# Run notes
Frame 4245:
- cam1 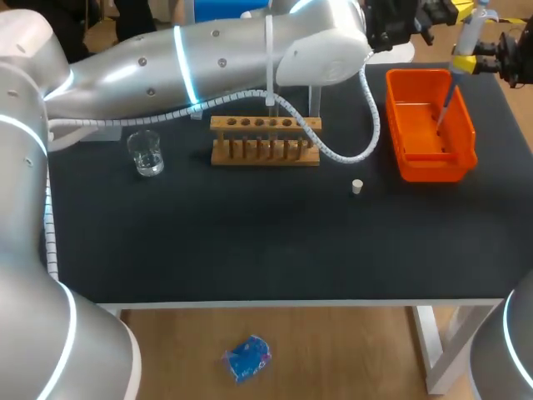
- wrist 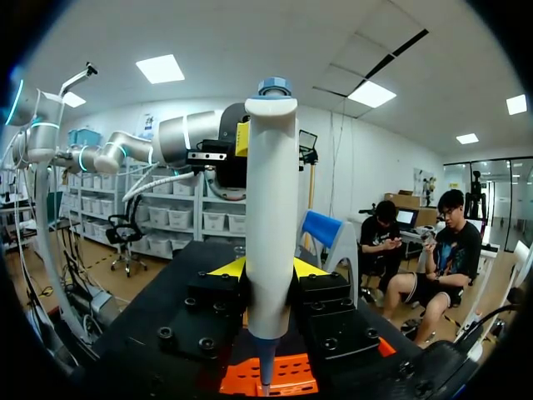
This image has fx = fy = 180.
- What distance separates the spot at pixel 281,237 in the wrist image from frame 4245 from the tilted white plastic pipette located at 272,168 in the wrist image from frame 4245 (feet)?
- 0.1 feet
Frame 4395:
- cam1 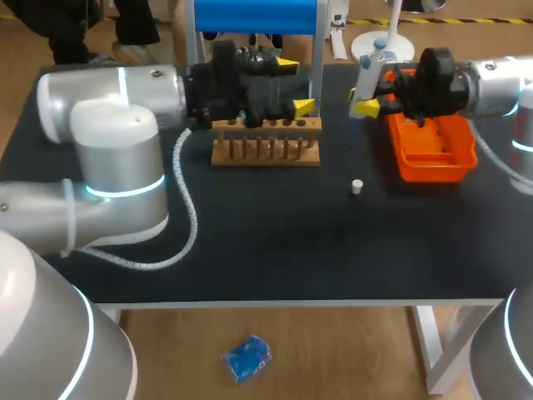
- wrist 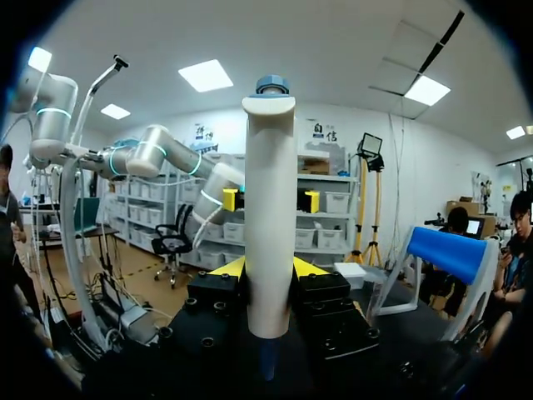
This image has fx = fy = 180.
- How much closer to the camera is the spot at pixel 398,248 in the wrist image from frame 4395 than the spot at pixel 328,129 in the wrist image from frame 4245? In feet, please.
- 2.5 feet
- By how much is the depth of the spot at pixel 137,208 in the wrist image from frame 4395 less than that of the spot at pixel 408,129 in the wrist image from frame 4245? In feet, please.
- 1.3 feet
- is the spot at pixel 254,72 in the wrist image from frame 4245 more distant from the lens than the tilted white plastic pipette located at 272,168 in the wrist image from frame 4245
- Yes
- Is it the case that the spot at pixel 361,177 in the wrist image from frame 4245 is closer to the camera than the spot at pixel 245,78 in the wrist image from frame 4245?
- No
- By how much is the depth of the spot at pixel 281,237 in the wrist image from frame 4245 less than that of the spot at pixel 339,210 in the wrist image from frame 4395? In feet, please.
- 5.9 feet
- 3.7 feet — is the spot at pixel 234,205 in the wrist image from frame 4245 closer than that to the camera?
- No
